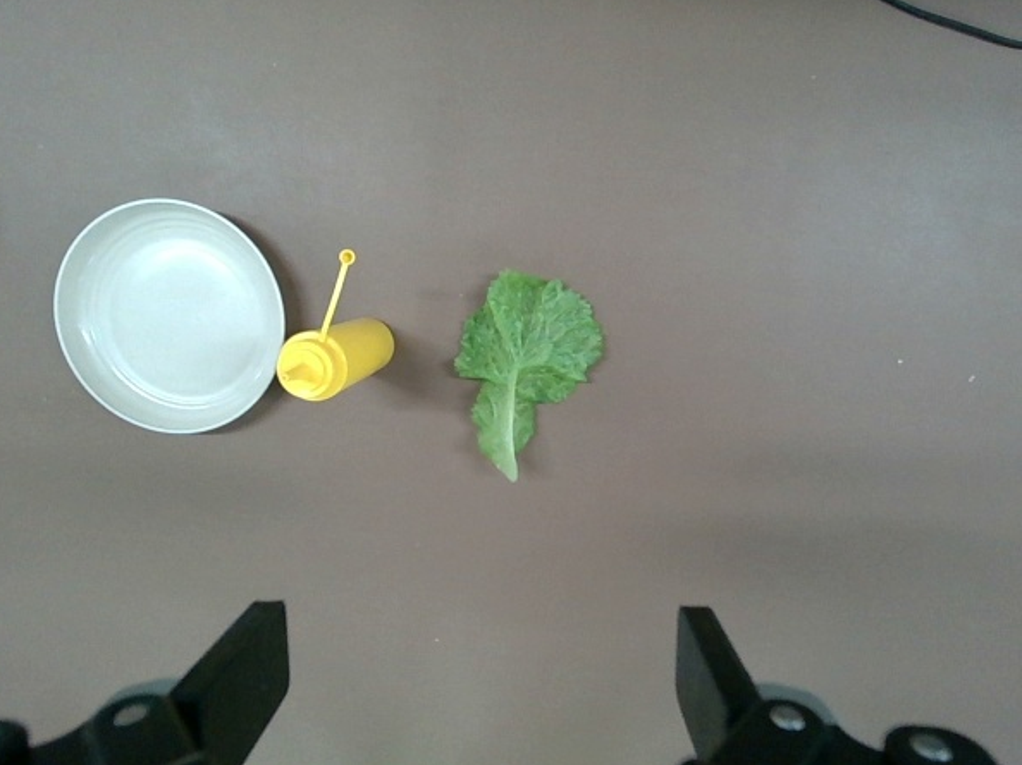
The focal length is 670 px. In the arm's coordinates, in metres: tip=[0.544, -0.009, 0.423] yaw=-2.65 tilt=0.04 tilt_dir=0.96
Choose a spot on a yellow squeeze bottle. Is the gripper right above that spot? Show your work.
Yellow squeeze bottle: pixel (327, 360)
Going straight down, the gripper lands at: (532, 385)
Gap right in the image: about -0.129 m
Gap up in the image: about 0.037 m
Image right, in the arm's axes = (cos(yaw), sin(yaw)) = (cos(-2.65), sin(-2.65)) = (-0.882, -0.472)
Image up, in the arm's axes = (-sin(yaw), cos(yaw)) = (0.472, -0.882)
Move = gap right * image right + gap up * image up = -0.129 * (-0.882, -0.472) + 0.037 * (0.472, -0.882) = (0.131, 0.028) m
Goal = tip + move = (0.544, -0.009) + (0.131, 0.028) = (0.675, 0.019) m
Length of the move = sqrt(0.131^2 + 0.028^2) = 0.134 m
Lined up (within 0.02 m)? 0.134 >= 0.02, so no
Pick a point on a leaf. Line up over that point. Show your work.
Leaf: pixel (534, 342)
Going straight down, the gripper lands at: (532, 385)
Gap right in the image: about 0.003 m
Gap up in the image: about 0.037 m
Image right, in the arm's axes = (cos(yaw), sin(yaw)) = (cos(-2.65), sin(-2.65)) = (-0.882, -0.472)
Image up, in the arm's axes = (-sin(yaw), cos(yaw)) = (0.472, -0.882)
Move = gap right * image right + gap up * image up = 0.003 * (-0.882, -0.472) + 0.037 * (0.472, -0.882) = (0.015, -0.034) m
Goal = tip + move = (0.544, -0.009) + (0.015, -0.034) = (0.559, -0.043) m
Length of the move = sqrt(0.015^2 + (-0.034)^2) = 0.037 m
Lined up already (within 0.02 m)? 0.037 >= 0.02, so no
